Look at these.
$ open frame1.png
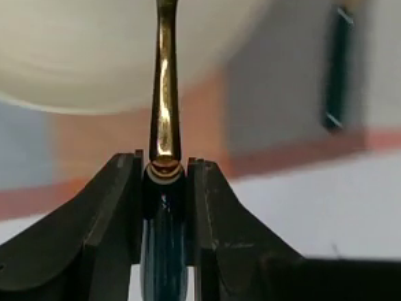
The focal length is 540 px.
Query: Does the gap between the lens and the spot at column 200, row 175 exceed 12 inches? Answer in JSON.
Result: {"result": false}
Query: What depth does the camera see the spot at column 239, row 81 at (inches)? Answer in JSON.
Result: {"result_in": 12.5}
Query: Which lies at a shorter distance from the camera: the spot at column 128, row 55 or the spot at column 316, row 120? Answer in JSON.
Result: {"result": "spot at column 128, row 55"}
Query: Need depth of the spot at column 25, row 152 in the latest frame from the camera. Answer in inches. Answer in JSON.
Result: {"result_in": 11.8}
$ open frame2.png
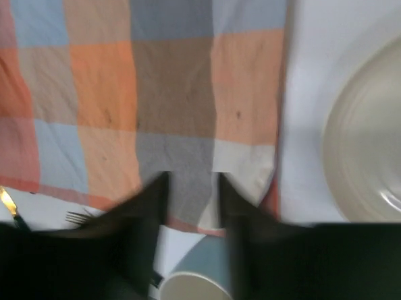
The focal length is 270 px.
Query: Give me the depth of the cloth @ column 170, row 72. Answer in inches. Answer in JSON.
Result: {"result_in": 11.1}
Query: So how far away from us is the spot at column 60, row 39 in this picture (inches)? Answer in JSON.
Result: {"result_in": 13.3}
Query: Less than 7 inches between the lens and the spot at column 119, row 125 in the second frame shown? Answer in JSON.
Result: {"result": false}
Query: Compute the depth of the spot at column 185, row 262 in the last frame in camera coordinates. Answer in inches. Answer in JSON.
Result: {"result_in": 9.7}
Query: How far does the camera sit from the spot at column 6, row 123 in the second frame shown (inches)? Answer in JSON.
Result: {"result_in": 16.1}
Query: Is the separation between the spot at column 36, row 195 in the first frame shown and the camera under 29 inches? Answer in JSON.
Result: {"result": true}
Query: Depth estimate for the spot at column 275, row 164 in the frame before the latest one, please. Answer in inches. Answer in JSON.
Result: {"result_in": 13.9}
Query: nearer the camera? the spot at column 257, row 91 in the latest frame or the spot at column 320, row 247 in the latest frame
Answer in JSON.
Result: {"result": "spot at column 320, row 247 in the latest frame"}
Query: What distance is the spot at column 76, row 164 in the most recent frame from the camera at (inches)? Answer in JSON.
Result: {"result_in": 15.2}
